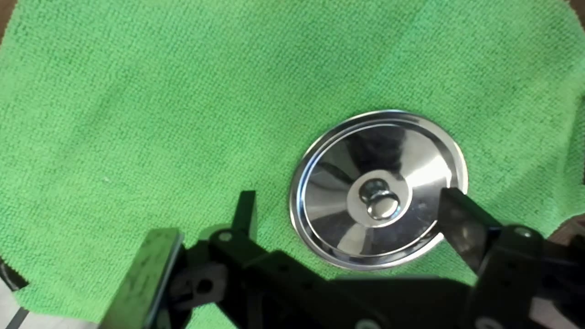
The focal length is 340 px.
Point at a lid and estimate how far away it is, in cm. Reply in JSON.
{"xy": [378, 166], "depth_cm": 17.7}
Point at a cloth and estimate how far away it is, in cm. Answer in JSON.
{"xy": [171, 97], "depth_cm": 16.2}
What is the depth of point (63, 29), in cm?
14.9
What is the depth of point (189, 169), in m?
0.18
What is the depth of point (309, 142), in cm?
17.3
